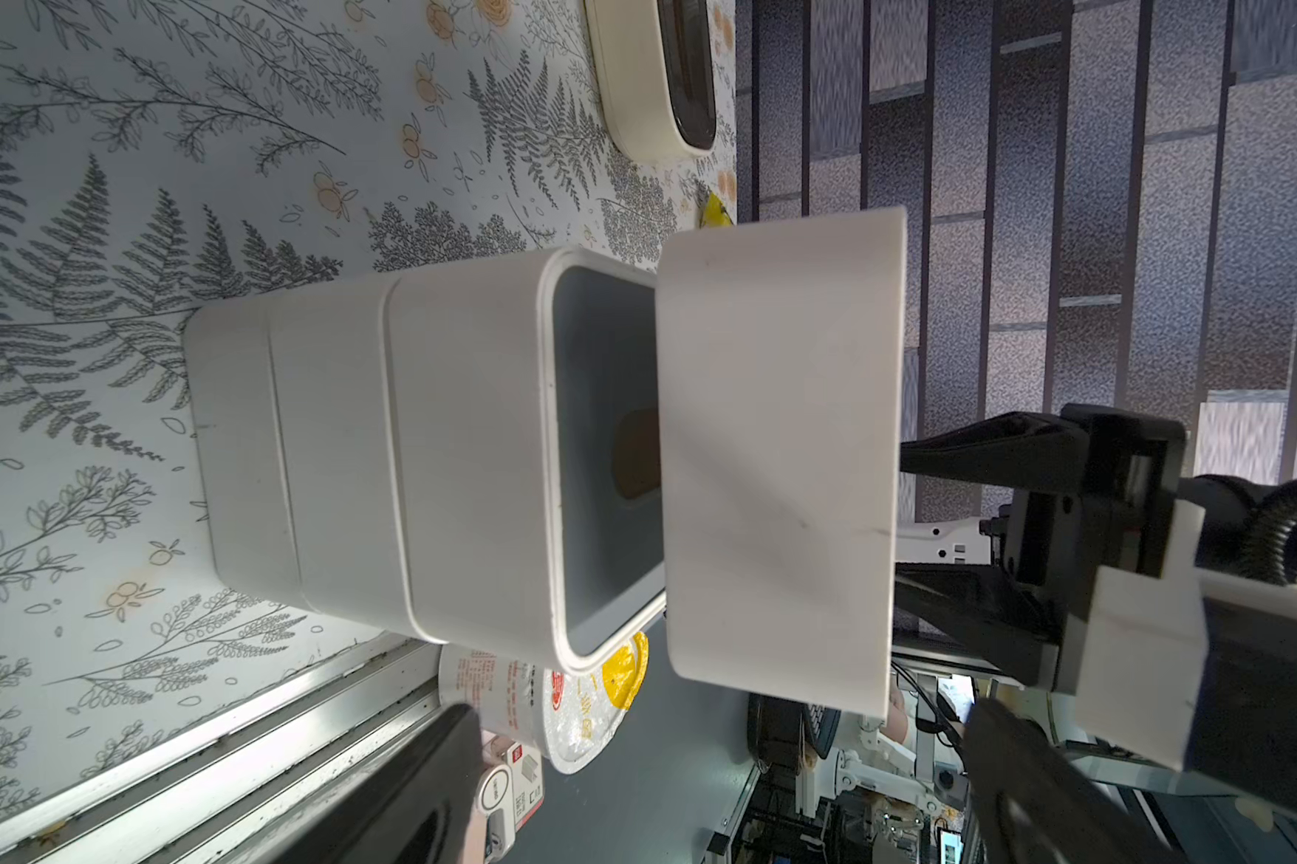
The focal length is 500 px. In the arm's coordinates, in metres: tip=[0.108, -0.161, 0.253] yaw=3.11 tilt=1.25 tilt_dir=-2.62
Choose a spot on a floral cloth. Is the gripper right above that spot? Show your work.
Floral cloth: pixel (258, 145)
Going straight down, the gripper lands at: (110, 604)
Error right in the picture ≈ 0.032 m
Error up in the picture ≈ 0.178 m
Picture right, in the arm's axes = (cos(yaw), sin(yaw)) = (cos(3.11), sin(3.11)) = (-1.000, 0.032)
Picture up, in the arm's axes = (-sin(yaw), cos(yaw)) = (-0.032, -1.000)
Move = error right · picture right + error up · picture up = 0.032 · (-1.000, 0.032) + 0.178 · (-0.032, -1.000) = (-0.038, -0.177) m
Goal = tip + move = (0.108, -0.161) + (-0.038, -0.177) = (0.070, -0.338) m
Distance to move = √((-0.038)² + (-0.177)²) = 0.181 m
Lined up (within 0.02 m)? 0.181 ≥ 0.02, so no
